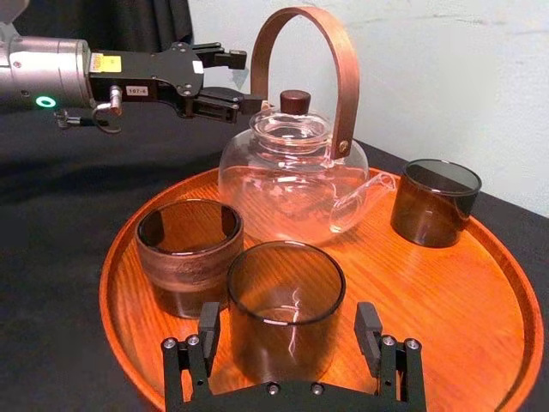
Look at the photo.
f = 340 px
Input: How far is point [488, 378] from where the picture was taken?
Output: 20.2 cm
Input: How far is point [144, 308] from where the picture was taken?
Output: 24.4 cm
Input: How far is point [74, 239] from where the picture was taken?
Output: 32.1 cm
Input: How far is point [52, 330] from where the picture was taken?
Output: 23.2 cm
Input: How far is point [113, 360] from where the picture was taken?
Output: 21.3 cm
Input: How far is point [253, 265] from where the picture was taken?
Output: 21.6 cm
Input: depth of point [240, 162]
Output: 29.4 cm
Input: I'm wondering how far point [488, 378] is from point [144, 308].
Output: 23.0 cm
